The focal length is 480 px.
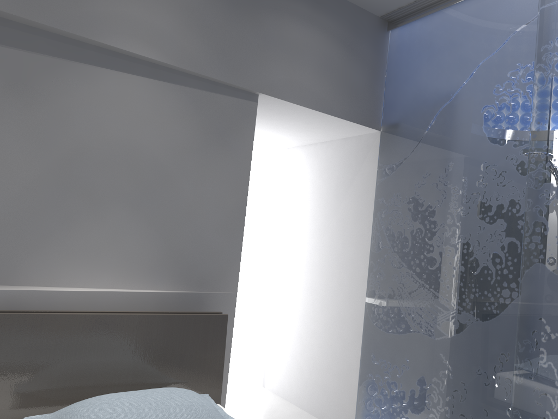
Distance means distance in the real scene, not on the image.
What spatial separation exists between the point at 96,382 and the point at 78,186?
846mm

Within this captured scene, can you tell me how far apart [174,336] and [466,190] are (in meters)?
1.68

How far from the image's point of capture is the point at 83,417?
1594 mm

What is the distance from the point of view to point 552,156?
222 centimetres

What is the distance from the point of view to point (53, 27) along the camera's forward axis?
205 cm

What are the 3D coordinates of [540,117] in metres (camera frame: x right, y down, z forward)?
(1.24, -0.43, 2.29)

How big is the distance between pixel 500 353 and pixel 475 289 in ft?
1.08

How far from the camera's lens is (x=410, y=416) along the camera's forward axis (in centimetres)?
272

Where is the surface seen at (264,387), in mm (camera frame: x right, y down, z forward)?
(-119, 1457, 3969)

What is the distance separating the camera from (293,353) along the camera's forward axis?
3.70 meters

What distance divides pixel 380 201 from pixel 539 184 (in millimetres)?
1035

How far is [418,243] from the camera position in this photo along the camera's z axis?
282 cm

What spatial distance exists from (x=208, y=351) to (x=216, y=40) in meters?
1.56

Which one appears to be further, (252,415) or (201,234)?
(252,415)

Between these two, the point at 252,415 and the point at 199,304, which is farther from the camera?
the point at 252,415

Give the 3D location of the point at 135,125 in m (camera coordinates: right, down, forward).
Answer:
(-0.69, -0.40, 2.31)

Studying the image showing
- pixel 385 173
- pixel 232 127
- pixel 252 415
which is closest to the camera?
pixel 232 127

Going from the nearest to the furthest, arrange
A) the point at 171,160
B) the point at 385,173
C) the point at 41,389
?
1. the point at 41,389
2. the point at 171,160
3. the point at 385,173

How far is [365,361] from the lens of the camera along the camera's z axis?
3.05 m

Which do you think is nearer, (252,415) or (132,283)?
(132,283)

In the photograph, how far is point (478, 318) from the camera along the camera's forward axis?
8.04ft

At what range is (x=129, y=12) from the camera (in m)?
2.24

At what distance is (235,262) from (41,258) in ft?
3.12
